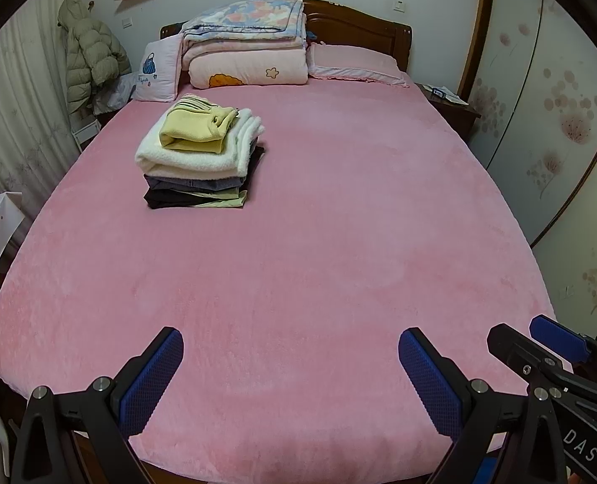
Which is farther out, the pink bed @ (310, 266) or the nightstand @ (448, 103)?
nightstand
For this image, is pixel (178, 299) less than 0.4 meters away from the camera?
no
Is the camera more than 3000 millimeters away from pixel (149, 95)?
no
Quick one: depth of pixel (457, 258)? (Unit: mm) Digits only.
572
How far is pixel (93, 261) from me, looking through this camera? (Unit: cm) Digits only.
51.2
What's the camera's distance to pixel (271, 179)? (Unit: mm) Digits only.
702
